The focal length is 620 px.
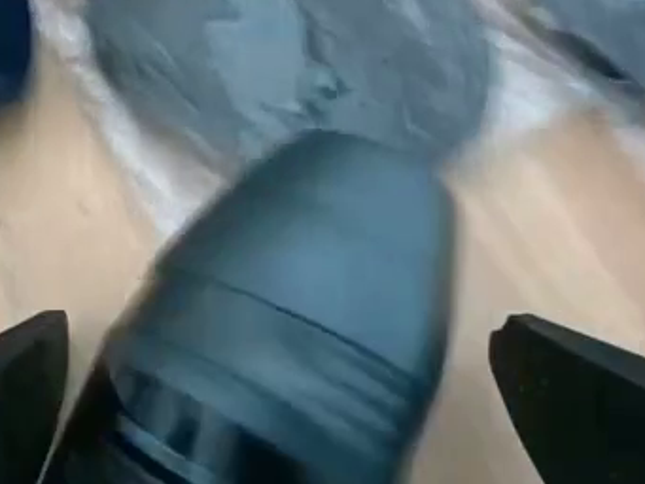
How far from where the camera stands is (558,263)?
0.14 m

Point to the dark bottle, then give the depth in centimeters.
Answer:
(273,360), 8.3 centimeters

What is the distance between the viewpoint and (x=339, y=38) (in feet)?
0.45

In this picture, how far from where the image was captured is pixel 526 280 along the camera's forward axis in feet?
0.43

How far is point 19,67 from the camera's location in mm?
110

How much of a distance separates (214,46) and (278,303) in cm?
6.9

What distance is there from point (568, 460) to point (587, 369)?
1.4 cm

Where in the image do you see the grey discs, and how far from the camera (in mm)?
(292, 29), 135 mm

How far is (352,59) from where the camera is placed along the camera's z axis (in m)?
0.14

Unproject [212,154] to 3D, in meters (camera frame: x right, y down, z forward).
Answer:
(-0.022, -0.018, 0.124)

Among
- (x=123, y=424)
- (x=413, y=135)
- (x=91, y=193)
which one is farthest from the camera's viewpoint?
(x=413, y=135)

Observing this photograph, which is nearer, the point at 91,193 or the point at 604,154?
the point at 91,193

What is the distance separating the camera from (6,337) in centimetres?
8.8

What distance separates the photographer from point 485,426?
4.61 inches

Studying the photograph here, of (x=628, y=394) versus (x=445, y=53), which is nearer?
(x=628, y=394)

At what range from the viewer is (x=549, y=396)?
9.9 cm

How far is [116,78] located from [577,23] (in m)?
0.11

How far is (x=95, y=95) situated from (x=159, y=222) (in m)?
0.03

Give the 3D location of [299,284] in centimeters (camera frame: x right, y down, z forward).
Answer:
(-0.3, 0.6, 8.8)
